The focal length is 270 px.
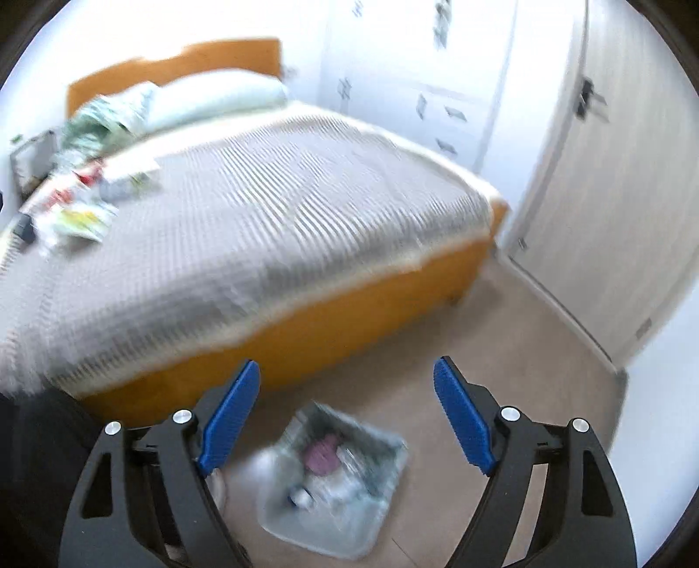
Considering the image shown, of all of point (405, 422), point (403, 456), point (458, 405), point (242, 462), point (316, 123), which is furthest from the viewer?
point (316, 123)

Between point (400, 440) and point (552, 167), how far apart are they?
1223mm

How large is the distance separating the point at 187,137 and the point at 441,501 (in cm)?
149.4

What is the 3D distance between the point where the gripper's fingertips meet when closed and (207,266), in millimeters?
280

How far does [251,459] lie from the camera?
53.2cm

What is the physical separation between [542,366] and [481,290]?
430 mm

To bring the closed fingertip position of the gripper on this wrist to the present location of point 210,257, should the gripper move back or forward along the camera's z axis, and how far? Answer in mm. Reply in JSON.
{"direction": "forward", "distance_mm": 203}

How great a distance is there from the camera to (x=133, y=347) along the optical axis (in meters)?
0.276

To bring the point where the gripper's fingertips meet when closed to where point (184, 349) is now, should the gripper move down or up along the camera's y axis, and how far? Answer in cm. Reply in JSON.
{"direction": "down", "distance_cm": 5.0}

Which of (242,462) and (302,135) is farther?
(302,135)

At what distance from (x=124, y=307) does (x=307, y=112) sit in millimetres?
1359

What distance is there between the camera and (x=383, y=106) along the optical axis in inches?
58.61

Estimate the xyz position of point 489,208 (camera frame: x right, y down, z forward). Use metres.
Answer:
(0.393, -0.224, 0.648)

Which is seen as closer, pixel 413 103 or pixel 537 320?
pixel 537 320

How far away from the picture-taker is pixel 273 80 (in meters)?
1.183

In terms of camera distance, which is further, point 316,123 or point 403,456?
point 316,123

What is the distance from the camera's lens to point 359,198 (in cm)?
50.4

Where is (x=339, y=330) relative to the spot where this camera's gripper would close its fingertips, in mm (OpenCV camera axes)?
(-18, 50, 439)

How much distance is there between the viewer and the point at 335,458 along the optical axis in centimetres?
52.4

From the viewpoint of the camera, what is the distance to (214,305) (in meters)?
0.331

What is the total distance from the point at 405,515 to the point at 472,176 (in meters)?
0.976

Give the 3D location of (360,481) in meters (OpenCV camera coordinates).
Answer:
(0.028, 0.432, 0.493)

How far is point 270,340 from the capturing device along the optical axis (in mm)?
446

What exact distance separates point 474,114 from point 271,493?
1.619 m

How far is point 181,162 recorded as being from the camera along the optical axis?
616mm

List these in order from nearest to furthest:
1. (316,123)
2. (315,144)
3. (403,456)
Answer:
1. (403,456)
2. (315,144)
3. (316,123)

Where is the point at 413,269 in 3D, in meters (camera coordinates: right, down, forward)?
(0.132, -0.040, 0.526)
